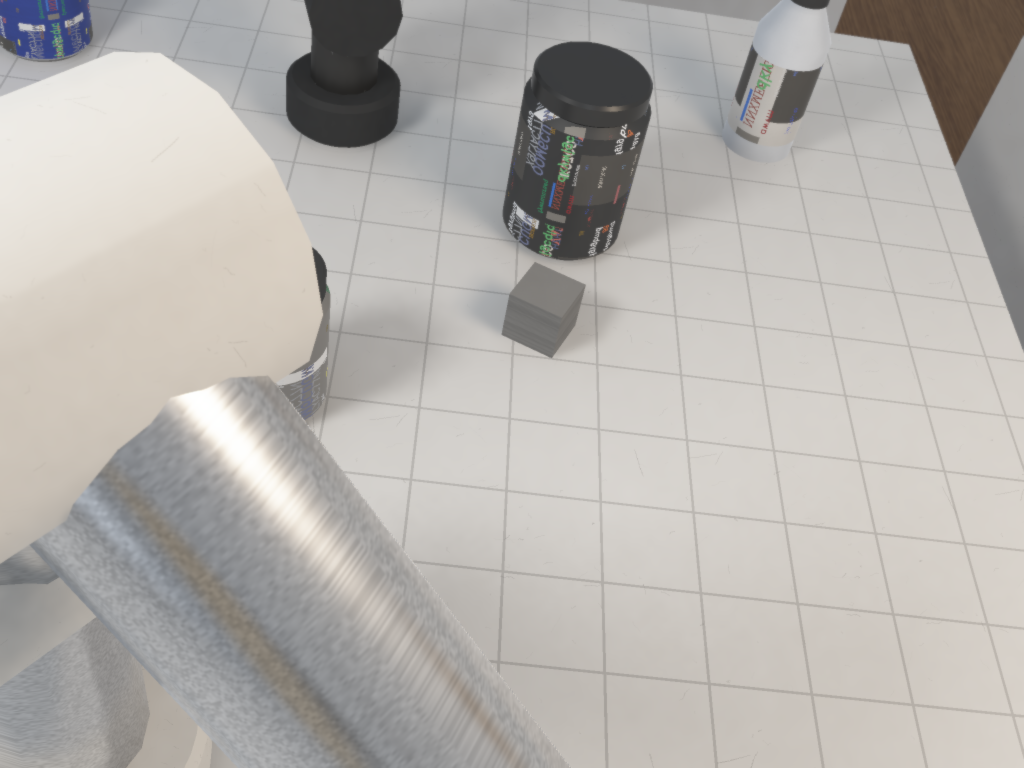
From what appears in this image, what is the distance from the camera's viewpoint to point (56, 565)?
265 mm

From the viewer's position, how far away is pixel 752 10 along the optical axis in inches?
49.93

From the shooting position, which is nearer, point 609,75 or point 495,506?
point 495,506

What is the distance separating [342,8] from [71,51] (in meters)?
0.228

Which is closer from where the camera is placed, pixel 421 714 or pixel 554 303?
pixel 421 714

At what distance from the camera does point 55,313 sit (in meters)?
0.224

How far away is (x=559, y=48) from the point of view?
72.0cm

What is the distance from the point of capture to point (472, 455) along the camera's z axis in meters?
0.649

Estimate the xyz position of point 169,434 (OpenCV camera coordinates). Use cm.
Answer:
(-7.3, 1.1, 24.8)

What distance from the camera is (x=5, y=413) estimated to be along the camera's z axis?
0.217m

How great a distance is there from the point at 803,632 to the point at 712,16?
61.5cm

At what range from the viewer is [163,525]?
0.251 m

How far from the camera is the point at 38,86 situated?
0.850ft

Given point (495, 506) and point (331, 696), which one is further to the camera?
point (495, 506)

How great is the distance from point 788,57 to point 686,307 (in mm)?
204

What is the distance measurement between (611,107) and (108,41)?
410mm

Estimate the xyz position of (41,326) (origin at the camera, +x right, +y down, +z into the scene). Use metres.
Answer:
(-0.089, -0.011, 0.222)

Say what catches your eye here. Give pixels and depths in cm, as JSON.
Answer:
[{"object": "cube", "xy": [543, 309], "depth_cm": 68.7}]
